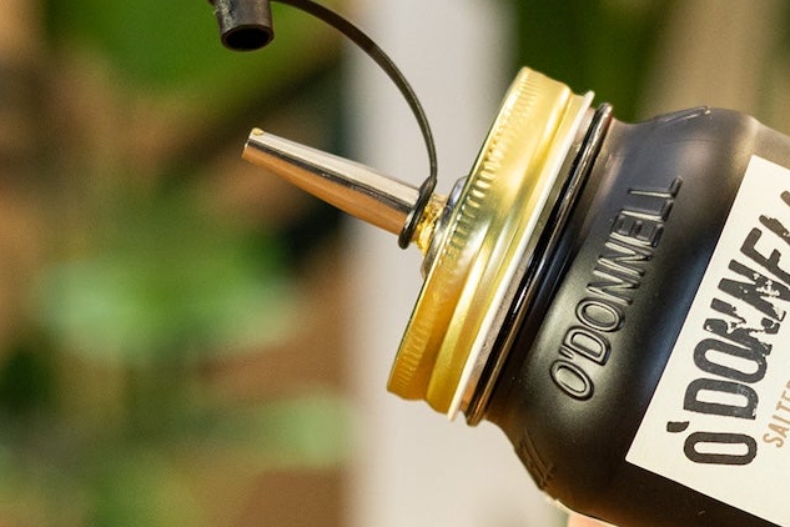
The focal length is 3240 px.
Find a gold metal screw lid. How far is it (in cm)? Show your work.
Pixel: (487, 242)
Endpoints: (419, 400), (554, 81)
Size in pixels = √((554 − 419)² + (400 − 81)²) = 346 px
Physical size ≈ 7.7 cm
Distance = focal length × physical size / size in pixels = 3240 × 7.7 / 346 = 72.1 cm
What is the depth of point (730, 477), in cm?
71.4
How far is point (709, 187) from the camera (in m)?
0.712
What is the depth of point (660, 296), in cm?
70.8
